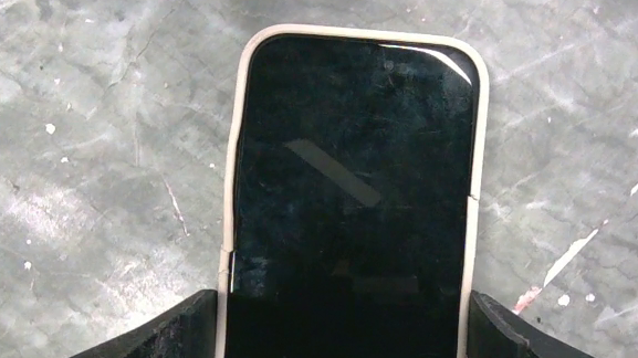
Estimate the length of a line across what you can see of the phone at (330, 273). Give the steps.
Actual span: about 7.8 cm
Endpoints: (222, 265), (469, 285)
Apparent span = sqrt((469 - 222)^2 + (285 - 265)^2) = 248 px
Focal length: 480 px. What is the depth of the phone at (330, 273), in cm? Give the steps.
Distance from the camera = focal length * actual span / apparent span = 480 * 7.8 / 248 = 15.1 cm
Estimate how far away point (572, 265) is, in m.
0.156
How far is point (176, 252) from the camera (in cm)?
15.4
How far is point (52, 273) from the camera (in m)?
0.153
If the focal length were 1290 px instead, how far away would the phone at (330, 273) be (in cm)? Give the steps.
Distance from the camera = focal length * actual span / apparent span = 1290 * 7.8 / 248 = 40.6 cm
